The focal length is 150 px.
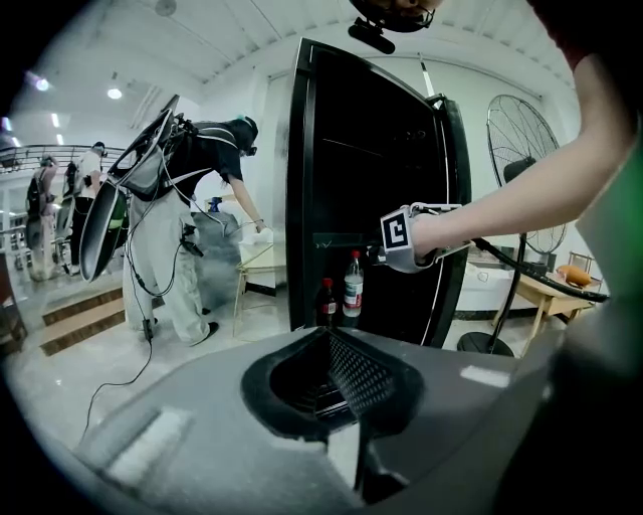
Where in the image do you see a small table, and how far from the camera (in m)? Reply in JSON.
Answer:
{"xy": [256, 258], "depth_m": 0.713}

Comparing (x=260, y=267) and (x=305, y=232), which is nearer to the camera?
(x=305, y=232)

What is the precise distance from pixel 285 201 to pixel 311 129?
0.106 metres

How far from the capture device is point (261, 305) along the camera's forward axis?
1.244m

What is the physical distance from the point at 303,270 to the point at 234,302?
1.345m

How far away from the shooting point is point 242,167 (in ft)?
4.144

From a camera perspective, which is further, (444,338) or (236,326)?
(236,326)

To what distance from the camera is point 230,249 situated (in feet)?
4.020

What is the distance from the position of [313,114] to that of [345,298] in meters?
0.489

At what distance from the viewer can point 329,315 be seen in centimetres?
41.7

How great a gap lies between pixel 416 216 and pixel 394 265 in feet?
0.254

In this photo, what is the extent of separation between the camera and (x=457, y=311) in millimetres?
927

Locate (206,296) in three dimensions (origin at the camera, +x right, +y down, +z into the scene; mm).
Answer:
(-933, 333, 1010)

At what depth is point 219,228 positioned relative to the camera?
110.7 cm

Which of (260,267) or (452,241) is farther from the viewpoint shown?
(260,267)

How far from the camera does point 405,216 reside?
0.558 feet

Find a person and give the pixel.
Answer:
(191, 153)

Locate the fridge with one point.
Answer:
(372, 190)

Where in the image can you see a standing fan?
[522,151]

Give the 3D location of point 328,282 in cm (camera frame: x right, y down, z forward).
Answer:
(1.1, 7.7, 41.7)

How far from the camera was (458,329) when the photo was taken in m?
0.838
